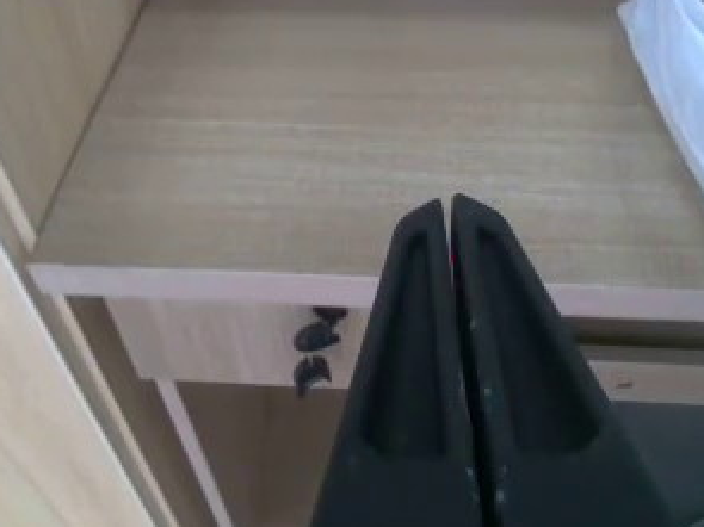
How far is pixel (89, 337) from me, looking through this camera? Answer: 54 centimeters.
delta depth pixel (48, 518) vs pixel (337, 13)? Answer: 11 centimeters.
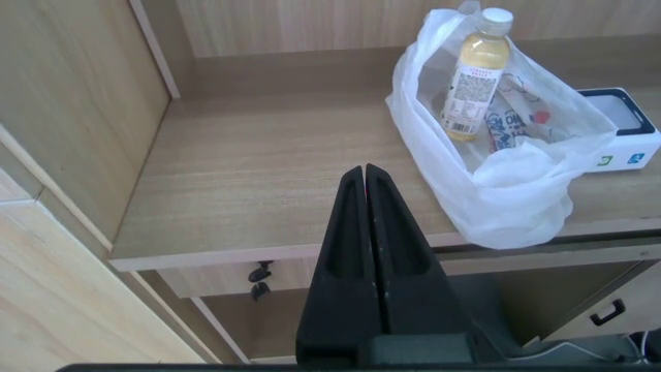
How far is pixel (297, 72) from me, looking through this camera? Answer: 64 centimeters.
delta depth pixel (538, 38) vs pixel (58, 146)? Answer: 41 centimeters.
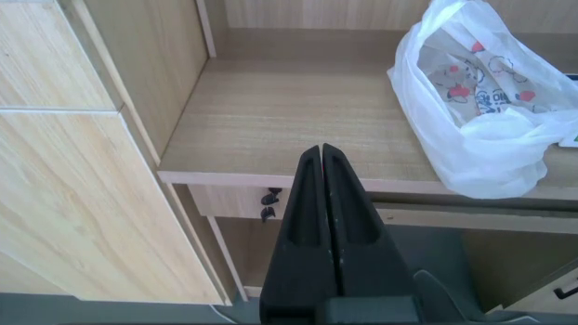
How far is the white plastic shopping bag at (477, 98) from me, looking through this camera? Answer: 56 centimeters.
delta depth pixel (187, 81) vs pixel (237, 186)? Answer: 8 centimeters.
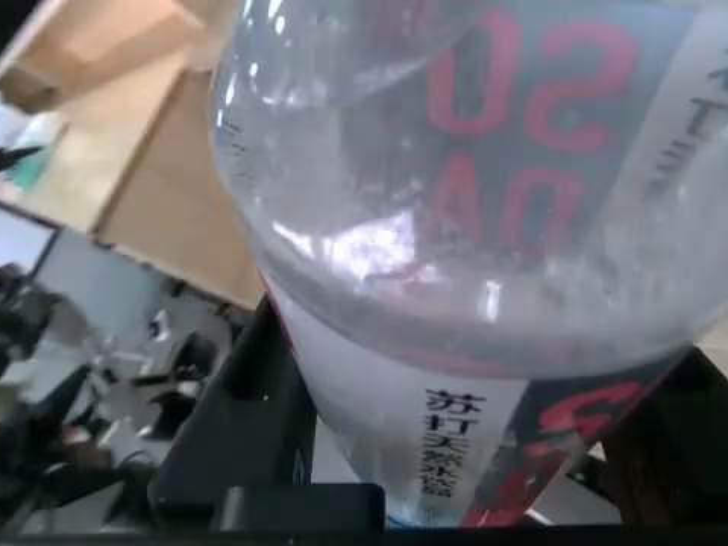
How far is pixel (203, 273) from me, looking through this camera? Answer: 95 centimeters.
